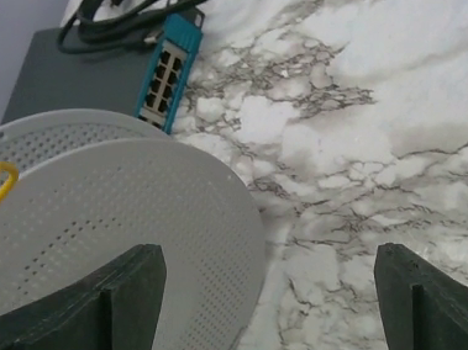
Is the marble seen at column 435, row 74 closest to the left or right edge of the photo?
Right
Should someone who says the white perforated spool seen at column 100, row 200 appears right of the gripper in the wrist camera view be corrected?
Yes
